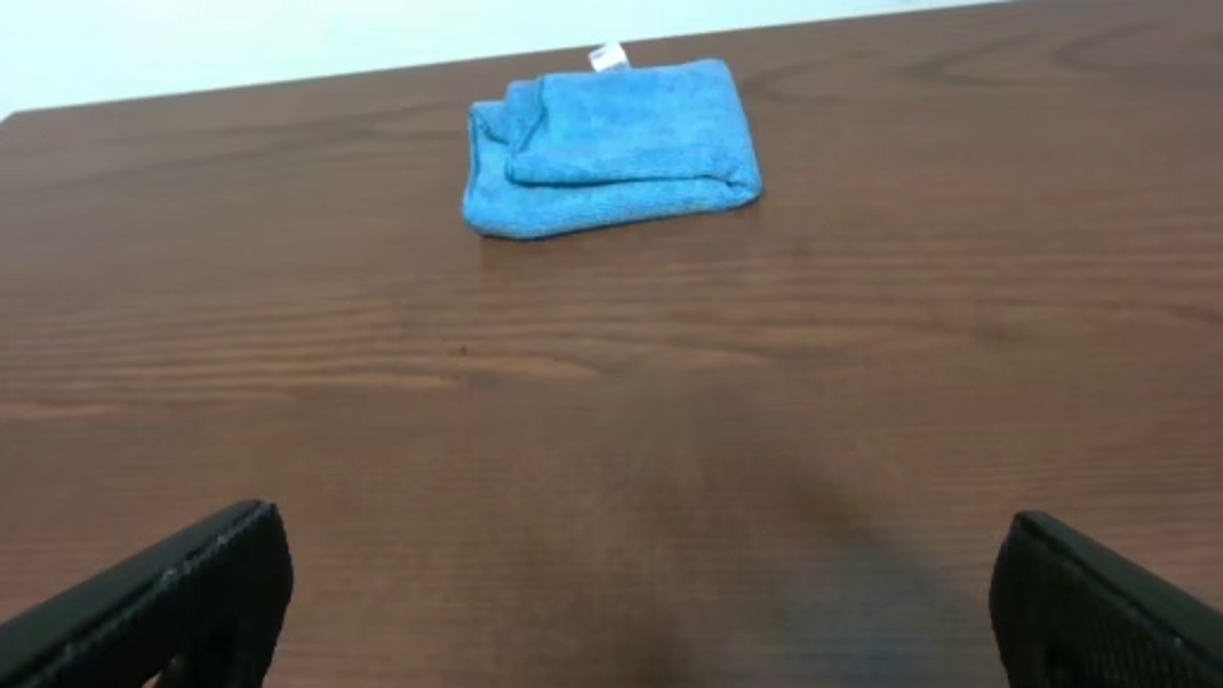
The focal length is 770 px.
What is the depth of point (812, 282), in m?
0.357
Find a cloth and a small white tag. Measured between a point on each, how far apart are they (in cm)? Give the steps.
Cloth: at (606, 150), depth ≈ 41.8 cm
Small white tag: at (606, 57), depth ≈ 49.4 cm
Gap across the image ≈ 7.2 cm
Depth gap = 49.4 - 41.8 = 7.6 cm
Total distance = √(gap across the image² + depth gap²) = √(7.2² + 7.6²) = 10.5 cm
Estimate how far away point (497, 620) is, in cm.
24.9
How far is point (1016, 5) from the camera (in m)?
0.568
